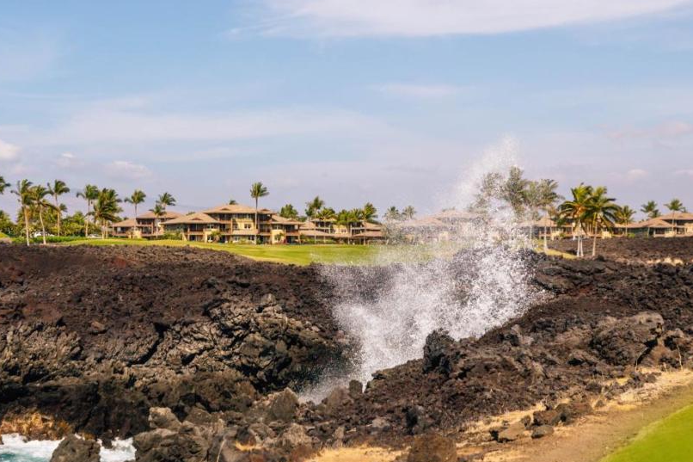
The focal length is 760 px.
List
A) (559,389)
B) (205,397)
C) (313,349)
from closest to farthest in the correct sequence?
(559,389) → (205,397) → (313,349)

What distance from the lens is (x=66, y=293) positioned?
55034mm

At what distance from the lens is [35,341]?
42612 mm

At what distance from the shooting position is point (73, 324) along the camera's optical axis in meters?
45.8

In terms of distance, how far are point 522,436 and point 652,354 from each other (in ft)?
30.0

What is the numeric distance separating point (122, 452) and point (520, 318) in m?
20.6

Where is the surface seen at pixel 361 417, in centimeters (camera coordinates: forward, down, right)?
(2558, 634, 49)

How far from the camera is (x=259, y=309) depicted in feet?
159

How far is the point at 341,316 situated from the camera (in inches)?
2135

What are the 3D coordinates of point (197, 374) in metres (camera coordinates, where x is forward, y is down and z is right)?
(43.21, 8.38, -8.69)

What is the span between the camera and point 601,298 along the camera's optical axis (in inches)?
1533

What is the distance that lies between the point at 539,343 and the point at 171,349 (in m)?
22.8

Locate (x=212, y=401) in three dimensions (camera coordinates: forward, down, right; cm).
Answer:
(3932, 904, -709)

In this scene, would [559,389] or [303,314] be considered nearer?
[559,389]

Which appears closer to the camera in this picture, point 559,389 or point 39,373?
point 559,389

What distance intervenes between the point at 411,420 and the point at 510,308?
21722 mm

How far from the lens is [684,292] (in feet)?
123

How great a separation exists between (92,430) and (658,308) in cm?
2836

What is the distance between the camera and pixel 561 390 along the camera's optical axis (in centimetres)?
2467

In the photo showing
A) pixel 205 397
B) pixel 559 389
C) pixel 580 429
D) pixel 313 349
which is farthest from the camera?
pixel 313 349

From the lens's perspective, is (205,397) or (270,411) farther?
(205,397)

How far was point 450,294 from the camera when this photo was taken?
5083 cm

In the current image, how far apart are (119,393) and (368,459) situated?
23.9 metres
